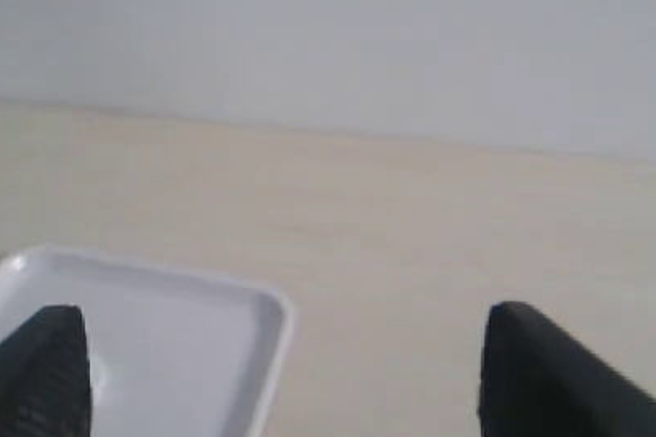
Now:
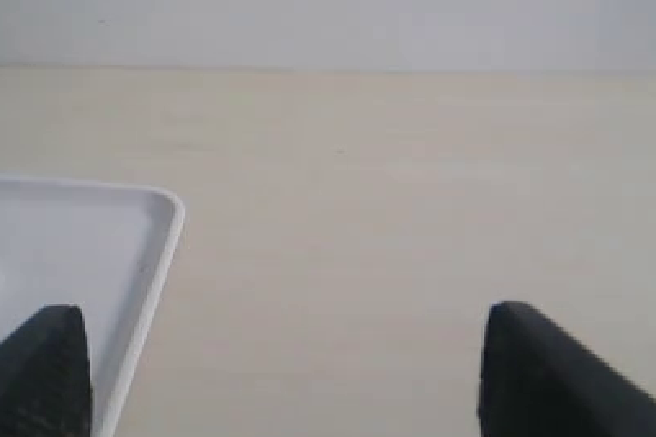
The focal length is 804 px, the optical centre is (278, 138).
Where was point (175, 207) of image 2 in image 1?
[284, 313]
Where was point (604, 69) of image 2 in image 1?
out of view
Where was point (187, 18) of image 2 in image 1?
[306, 89]
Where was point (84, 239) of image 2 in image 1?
[193, 340]
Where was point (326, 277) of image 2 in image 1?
[436, 413]
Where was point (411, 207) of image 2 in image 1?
hidden
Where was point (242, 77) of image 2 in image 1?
[358, 149]
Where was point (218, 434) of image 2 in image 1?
out of view
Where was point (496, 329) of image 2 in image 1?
on the gripper
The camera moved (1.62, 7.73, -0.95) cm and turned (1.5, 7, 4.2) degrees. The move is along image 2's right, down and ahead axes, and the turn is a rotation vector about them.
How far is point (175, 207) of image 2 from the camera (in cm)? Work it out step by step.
Same point in image 1: (284, 313)
Lens distortion: small
With the camera's turn undone = (284, 313) rotated by (-1.5, -7, -4.2) degrees = (199, 339)
Shift in y = 339 − 207 = 132 px
Pixels from centre = 339 − 138 = 201 px
Depth = (focal length × move down − pixels from centre × move ahead) / shift = (804 × 7.73 − 201 × (-0.95)) / 132 = (6214.92 − (-190.95)) / 132 = 6405.87 / 132 = 48.5 cm
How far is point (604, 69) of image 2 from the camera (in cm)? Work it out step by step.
Same point in image 1: out of view, so can't triangulate
Depth ≈ 70.4 cm
